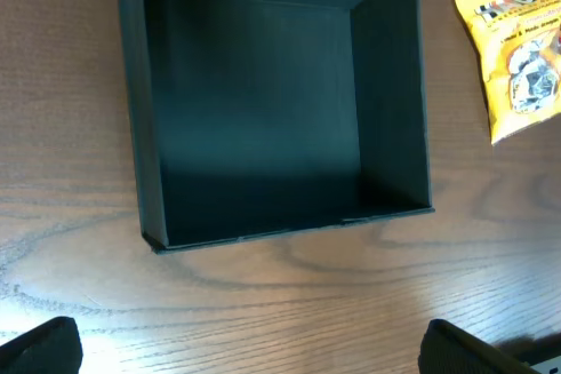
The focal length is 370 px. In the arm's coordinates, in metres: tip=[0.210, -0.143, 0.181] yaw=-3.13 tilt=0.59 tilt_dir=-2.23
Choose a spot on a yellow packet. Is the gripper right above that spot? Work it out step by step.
Yellow packet: at (537, 86)
Where the gripper would land: (146, 248)
Error right in the picture ≈ 0.375 m
Error up in the picture ≈ 0.157 m
Picture right, in the arm's axes = (cos(yaw), sin(yaw)) = (cos(-3.13), sin(-3.13)) = (-1.000, -0.012)
Picture up, in the arm's axes = (-sin(yaw), cos(yaw)) = (0.012, -1.000)
Move = error right × picture right + error up × picture up = 0.375 × (-1.000, -0.012) + 0.157 × (0.012, -1.000) = (-0.373, -0.162) m
Goal = tip + move = (0.210, -0.143) + (-0.373, -0.162) = (-0.163, -0.305) m
Length of the move = √((-0.373)² + (-0.162)²) = 0.407 m
Lined up (within 0.02 m)? 0.407 ≥ 0.02, so no
